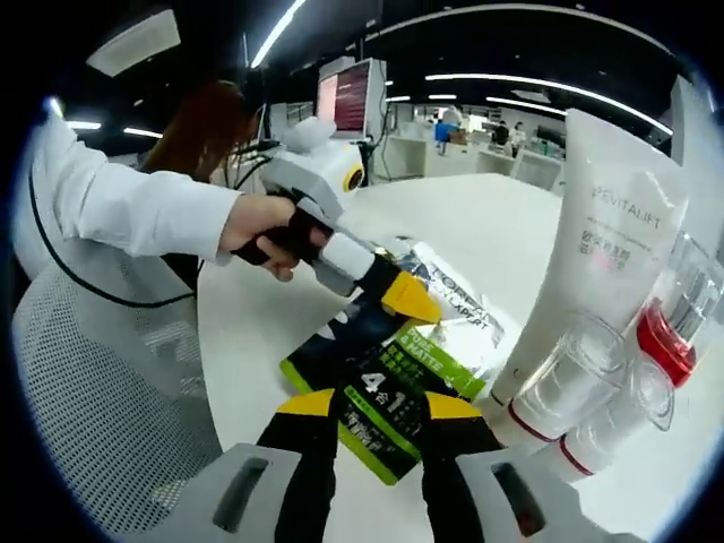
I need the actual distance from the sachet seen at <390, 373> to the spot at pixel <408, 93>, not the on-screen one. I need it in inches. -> That's roughly 226.5 inches.
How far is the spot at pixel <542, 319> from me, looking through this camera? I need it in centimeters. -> 8.6 centimeters from the camera.
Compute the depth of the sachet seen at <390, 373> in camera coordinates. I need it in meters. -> Close to 0.153 meters.
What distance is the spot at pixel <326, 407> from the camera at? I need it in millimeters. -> Close to 89 millimeters.
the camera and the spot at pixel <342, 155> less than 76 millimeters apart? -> no
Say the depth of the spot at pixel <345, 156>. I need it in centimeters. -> Roughly 16.7 centimeters from the viewpoint.
